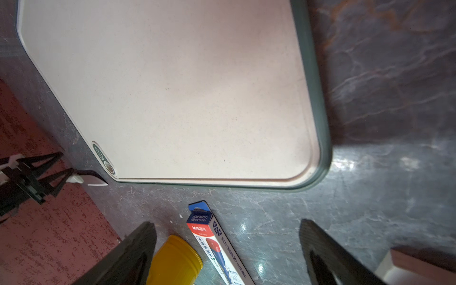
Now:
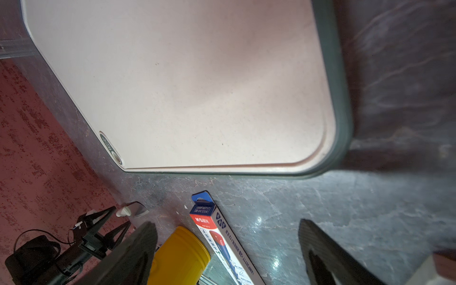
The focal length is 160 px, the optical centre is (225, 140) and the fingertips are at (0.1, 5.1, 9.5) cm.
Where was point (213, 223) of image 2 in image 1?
[210, 231]
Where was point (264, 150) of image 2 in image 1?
[262, 168]
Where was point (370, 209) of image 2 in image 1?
[345, 216]
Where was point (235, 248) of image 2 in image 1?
[229, 253]
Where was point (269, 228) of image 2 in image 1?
[262, 233]
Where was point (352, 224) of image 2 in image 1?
[332, 228]
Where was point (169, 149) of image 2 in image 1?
[170, 162]
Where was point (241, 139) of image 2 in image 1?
[242, 157]
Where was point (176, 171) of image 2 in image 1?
[175, 183]
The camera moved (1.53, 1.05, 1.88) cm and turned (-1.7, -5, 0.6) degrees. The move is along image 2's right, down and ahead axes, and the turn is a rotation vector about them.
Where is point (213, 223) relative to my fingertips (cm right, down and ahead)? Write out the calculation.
Match in image 1: (210, 231)
Lens distortion: small
Corrected for the turn = (210, 231) rotated by (1.7, 5, -0.6) degrees = (225, 225)
Disparity in x = 225 - 213 = 12 px
Pixels from centre = 225 - 225 = 0 px
Depth = (focal length * move right - pixels from centre * move ahead) / disparity = (160 * 1.53 - 0 * 1.88) / 12 = (244.8 - 0) / 12 = 244.8 / 12 = 20.4 cm
Right of the camera: about -1.5 cm
Down from the camera: about 9.9 cm
From the fingertips = (right, down, depth) - fingertips = (-1.5, 9.9, 20.4) - (0.1, 5.1, 9.5) = (-1.6, 4.8, 10.9) cm
If I closed now, would that point be between the fingertips? no
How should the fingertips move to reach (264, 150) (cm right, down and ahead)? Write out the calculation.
Match in image 1: (262, 168)
Lens distortion: small
Corrected for the turn = (262, 168) rotated by (1.7, 5, -0.6) degrees = (277, 163)
Disparity in x = 277 - 264 = 13 px
Pixels from centre = 277 - 225 = 52 px
Depth = (focal length * move right - pixels from centre * move ahead) / disparity = (160 * 1.53 - 52 * 1.88) / 13 = (244.8 - 97.76) / 13 = 147.04 / 13 = 11.3 cm
Right of the camera = (x - centre x) * depth / focal length = (264 - 225) * 11.3 / 160 = 2.8 cm
Down from the camera = (y - centre y) * depth / focal length = (150 - 140) * 11.3 / 160 = 0.7 cm
From the fingertips = (right, down, depth) - fingertips = (2.8, 0.7, 11.3) - (0.1, 5.1, 9.5) = (2.7, -4.4, 1.8) cm
If I closed now, would that point be between the fingertips? no
